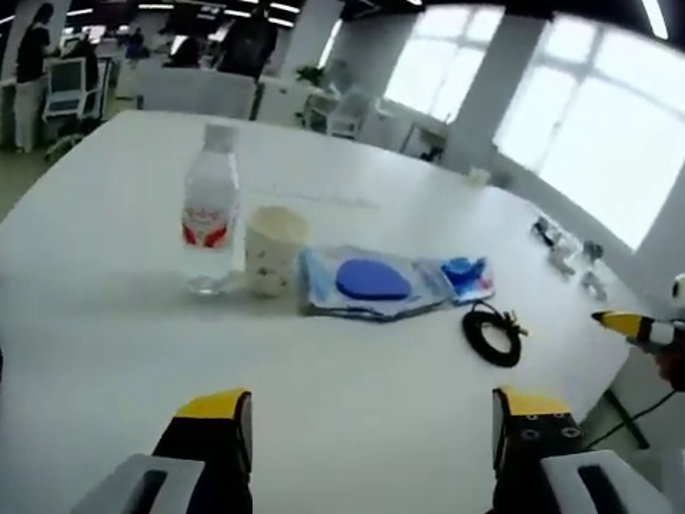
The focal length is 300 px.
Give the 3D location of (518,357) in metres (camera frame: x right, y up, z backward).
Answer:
(0.255, -0.147, -0.371)

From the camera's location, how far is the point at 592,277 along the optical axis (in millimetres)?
790

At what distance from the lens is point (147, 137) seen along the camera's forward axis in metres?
0.612

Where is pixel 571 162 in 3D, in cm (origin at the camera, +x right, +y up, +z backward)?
(189.8, 81.8, -191.4)

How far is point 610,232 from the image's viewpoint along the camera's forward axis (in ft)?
5.390

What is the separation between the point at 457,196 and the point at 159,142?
0.960 meters

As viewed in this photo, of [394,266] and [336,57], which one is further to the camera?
[336,57]

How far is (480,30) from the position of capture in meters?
2.576

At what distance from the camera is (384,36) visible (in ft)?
13.426

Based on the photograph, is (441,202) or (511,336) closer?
(511,336)

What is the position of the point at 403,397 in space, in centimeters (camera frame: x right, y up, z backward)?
(5.9, -13.9, -27.4)

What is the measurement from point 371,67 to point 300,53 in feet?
4.313

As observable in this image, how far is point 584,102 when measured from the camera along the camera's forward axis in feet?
5.593

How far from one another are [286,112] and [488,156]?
220.1cm

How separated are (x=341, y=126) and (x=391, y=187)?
2599 millimetres

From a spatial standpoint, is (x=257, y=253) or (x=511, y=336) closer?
(x=257, y=253)

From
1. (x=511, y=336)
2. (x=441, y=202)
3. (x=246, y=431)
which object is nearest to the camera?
(x=246, y=431)

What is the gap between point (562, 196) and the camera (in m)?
2.009

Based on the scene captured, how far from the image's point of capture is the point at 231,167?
249 mm

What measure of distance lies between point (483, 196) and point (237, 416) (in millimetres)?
1331

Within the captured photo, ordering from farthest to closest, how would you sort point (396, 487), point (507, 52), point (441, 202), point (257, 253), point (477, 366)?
point (507, 52) → point (441, 202) → point (477, 366) → point (257, 253) → point (396, 487)

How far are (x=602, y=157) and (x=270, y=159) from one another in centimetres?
249.0

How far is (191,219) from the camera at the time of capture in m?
0.247
